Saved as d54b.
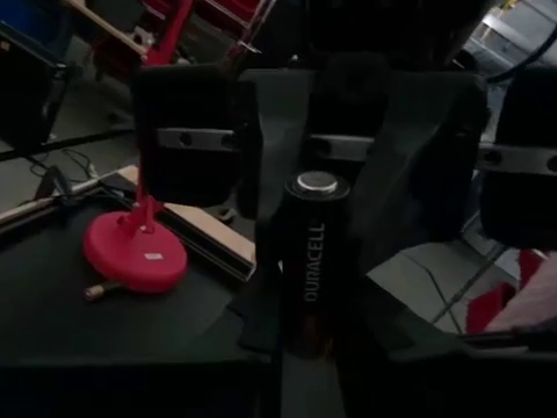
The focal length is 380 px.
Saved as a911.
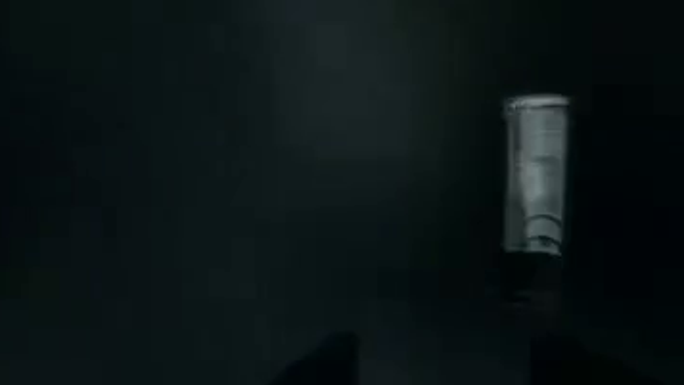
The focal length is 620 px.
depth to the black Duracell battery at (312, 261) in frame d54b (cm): 8.6
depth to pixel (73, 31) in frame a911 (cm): 16.1
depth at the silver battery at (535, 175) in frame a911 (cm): 12.5
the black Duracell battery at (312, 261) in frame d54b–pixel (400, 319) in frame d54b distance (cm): 2.4
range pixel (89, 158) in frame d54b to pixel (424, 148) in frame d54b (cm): 253.9
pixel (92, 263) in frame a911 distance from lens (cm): 16.5
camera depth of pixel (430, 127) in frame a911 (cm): 13.8
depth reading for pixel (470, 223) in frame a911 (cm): 13.7
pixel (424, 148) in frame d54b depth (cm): 11.8
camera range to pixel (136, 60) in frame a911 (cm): 15.6
